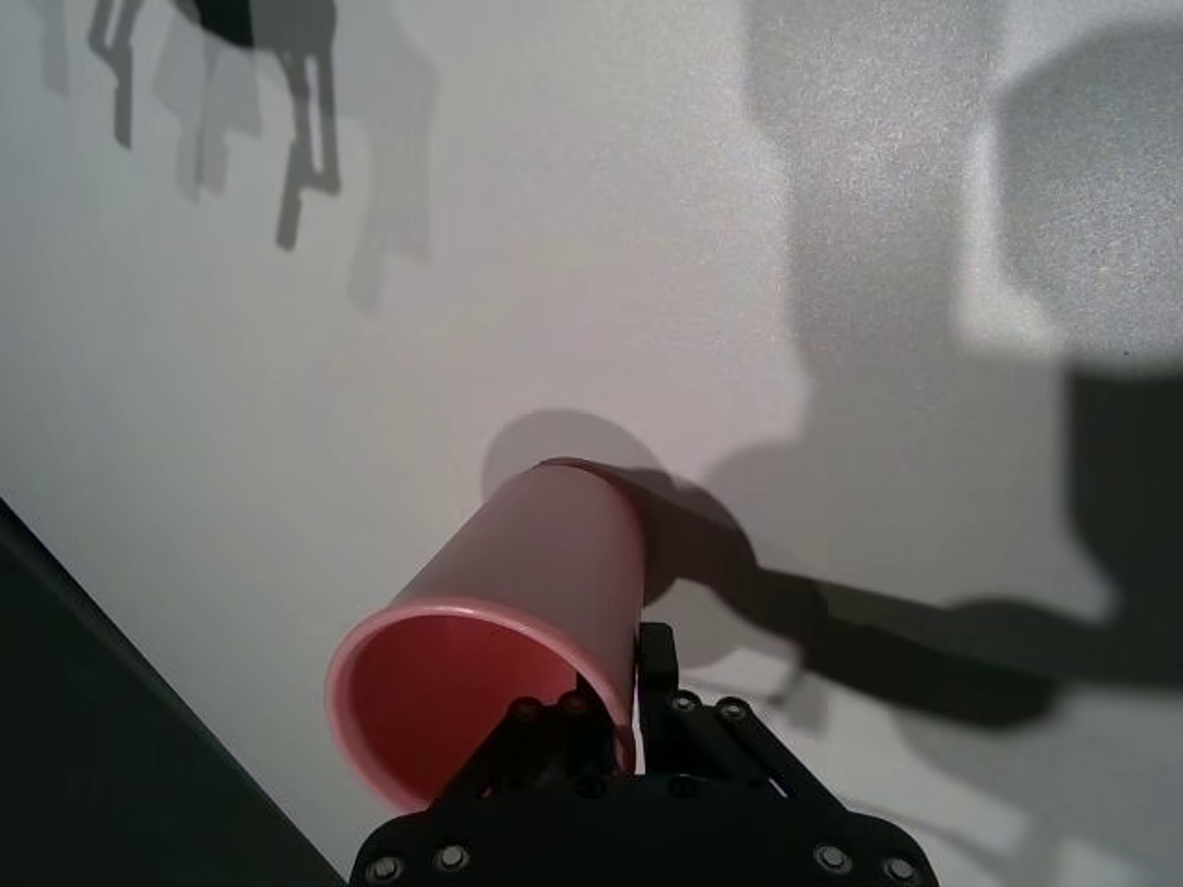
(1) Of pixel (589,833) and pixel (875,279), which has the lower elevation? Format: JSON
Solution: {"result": "pixel (875,279)"}
